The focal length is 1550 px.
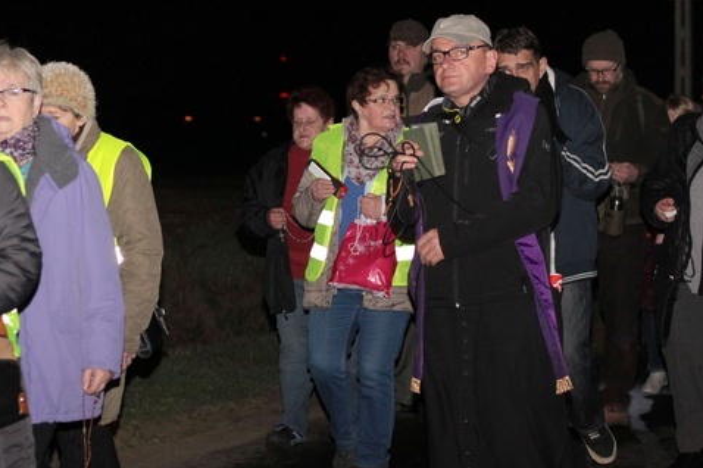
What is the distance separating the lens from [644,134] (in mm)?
9723

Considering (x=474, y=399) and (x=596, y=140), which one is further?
(x=596, y=140)

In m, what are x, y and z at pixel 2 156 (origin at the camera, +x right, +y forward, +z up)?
(-1.15, 5.09, 0.25)

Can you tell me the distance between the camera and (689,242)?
7.98 metres

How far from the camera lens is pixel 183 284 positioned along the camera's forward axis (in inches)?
557

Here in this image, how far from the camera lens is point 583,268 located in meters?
8.46

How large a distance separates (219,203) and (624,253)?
11.6m

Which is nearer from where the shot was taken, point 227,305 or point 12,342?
point 12,342

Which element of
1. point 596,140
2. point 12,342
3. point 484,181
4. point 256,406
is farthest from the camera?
point 256,406

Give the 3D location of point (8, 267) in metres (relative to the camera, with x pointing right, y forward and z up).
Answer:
(-1.10, 4.94, -0.11)

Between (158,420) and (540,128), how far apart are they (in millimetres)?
4121

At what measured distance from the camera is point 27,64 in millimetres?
5599

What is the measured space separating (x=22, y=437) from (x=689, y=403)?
426 centimetres

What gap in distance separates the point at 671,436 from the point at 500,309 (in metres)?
3.27

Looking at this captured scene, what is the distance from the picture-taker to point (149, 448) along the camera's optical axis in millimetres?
9117

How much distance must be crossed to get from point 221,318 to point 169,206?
6.48 metres

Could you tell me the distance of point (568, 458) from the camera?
659 cm

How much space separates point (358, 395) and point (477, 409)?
7.19 ft

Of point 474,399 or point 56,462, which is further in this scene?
point 56,462

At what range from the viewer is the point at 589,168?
8054mm

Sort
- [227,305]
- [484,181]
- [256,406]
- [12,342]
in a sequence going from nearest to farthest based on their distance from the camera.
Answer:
1. [12,342]
2. [484,181]
3. [256,406]
4. [227,305]

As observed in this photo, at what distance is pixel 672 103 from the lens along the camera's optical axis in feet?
36.1

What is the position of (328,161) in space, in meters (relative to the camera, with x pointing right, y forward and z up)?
(-0.12, 8.03, 0.38)
